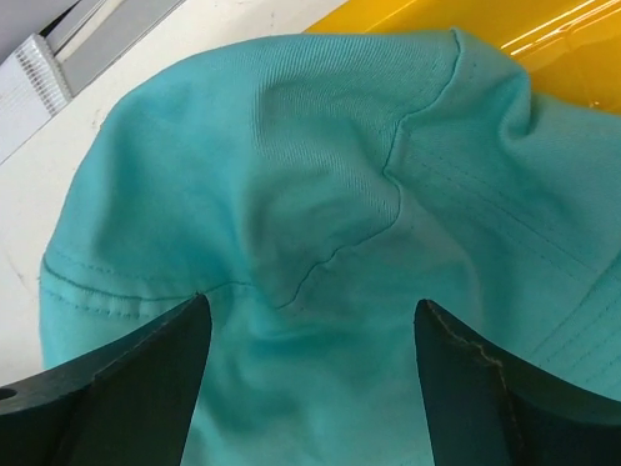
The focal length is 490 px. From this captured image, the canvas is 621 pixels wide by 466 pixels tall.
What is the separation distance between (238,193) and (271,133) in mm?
22

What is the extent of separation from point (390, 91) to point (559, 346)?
0.099 meters

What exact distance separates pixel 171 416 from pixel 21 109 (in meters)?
0.266

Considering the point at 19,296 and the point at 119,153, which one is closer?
the point at 119,153

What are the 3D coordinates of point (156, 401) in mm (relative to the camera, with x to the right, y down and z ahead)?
(-33, 37, 105)

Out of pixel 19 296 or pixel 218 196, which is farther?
pixel 19 296

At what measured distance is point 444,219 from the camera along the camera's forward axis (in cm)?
16.0

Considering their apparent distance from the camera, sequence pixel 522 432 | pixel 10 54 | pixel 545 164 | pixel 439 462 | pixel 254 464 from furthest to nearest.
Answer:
pixel 10 54, pixel 254 464, pixel 545 164, pixel 439 462, pixel 522 432

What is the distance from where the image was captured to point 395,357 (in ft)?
0.569

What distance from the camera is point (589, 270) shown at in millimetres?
148

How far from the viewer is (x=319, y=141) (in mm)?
142

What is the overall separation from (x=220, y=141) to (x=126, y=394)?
0.077 metres

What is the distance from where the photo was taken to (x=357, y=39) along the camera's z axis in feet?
0.416

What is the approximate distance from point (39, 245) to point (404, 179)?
0.254m

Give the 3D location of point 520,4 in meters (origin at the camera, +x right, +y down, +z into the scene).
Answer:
(0.064, -0.070, 0.149)

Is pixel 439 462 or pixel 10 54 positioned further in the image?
pixel 10 54

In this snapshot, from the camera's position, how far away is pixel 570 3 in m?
0.149

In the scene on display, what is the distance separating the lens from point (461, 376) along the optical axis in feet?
0.317

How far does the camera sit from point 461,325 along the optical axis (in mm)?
117

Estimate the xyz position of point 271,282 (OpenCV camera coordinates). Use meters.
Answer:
(-0.013, 0.017, 0.167)

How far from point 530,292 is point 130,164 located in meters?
0.132

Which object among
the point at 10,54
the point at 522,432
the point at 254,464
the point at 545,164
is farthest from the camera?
the point at 10,54

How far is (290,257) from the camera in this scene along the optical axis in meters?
0.165
